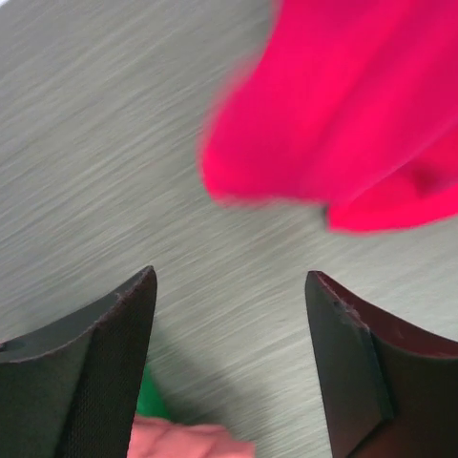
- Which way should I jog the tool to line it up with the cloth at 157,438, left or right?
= left
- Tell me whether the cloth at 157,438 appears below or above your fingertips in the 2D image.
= below
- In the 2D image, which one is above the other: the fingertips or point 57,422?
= the fingertips
